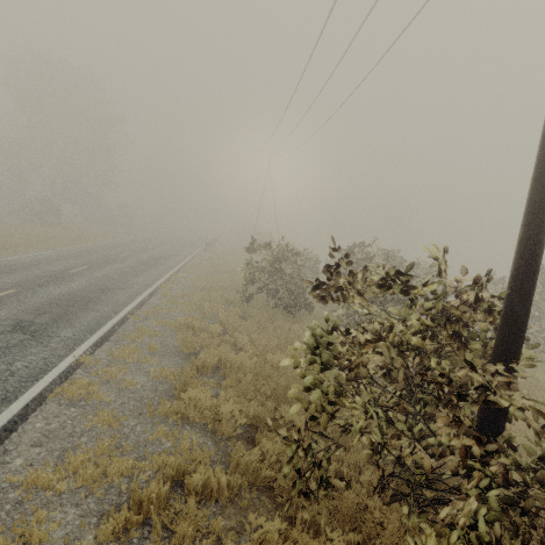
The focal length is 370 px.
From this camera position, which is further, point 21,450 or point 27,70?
point 27,70

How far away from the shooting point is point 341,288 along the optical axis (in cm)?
513

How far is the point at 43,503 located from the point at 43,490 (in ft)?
0.72

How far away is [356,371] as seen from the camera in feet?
14.9

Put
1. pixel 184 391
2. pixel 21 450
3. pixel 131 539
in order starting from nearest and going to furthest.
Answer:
1. pixel 131 539
2. pixel 21 450
3. pixel 184 391

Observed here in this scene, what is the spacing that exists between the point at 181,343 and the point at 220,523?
5509 millimetres

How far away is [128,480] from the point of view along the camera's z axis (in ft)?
16.9

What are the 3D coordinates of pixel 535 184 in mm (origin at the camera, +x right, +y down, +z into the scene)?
(2886, -983, 4074)

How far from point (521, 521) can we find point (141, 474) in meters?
4.46

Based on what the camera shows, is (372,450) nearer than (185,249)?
Yes

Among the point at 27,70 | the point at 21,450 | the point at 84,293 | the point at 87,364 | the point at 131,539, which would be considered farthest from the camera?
the point at 27,70

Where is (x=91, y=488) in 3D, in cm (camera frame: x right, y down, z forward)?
(-230, 272, 491)

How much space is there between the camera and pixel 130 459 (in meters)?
5.29

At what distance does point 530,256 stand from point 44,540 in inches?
236

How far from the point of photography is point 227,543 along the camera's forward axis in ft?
14.0

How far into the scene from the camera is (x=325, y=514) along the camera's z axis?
15.6 feet

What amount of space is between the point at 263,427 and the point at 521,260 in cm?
530

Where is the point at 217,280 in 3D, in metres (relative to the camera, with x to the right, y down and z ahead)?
(-2.72, 0.35, 18.39)

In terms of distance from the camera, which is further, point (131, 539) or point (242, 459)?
point (242, 459)

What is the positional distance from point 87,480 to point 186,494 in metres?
1.29

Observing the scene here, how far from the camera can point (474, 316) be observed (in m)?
4.77

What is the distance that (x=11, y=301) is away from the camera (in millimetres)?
10826
